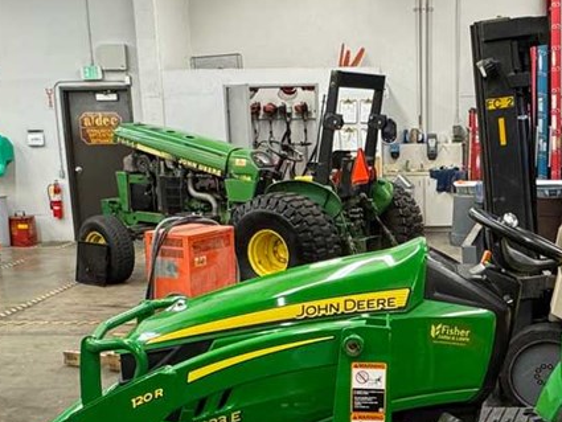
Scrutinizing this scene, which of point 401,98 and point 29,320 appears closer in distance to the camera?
point 29,320

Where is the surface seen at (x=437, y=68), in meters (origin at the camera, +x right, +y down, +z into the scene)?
(2.27, -2.05, 11.93)

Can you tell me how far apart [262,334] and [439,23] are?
1046cm

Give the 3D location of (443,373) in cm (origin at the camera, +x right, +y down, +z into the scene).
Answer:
(43, 43, 210)

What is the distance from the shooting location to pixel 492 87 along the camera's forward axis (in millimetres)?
4799

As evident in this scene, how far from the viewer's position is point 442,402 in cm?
212

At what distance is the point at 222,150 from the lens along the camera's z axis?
8784 mm

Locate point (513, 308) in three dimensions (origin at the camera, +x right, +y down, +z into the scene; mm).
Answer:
(660, 274, 2243)

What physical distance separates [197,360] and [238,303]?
0.25 meters

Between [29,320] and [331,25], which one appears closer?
[29,320]

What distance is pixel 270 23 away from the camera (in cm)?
1233

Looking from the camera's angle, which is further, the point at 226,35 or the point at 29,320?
the point at 226,35

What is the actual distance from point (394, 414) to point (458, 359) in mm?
236

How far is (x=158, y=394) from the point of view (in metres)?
2.08

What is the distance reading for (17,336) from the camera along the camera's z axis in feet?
21.3

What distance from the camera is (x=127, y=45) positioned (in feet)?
38.4

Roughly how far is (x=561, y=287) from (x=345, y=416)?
3045mm

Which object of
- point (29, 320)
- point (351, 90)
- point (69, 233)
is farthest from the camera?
point (69, 233)

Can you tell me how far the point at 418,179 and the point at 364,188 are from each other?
3.40 metres

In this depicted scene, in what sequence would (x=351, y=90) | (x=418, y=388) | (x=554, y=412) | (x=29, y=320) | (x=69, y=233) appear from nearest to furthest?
(x=418, y=388), (x=554, y=412), (x=29, y=320), (x=351, y=90), (x=69, y=233)

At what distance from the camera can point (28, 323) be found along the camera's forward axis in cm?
692

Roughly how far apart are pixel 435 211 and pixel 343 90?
8.41 ft

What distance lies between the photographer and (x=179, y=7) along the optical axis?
12.1 metres
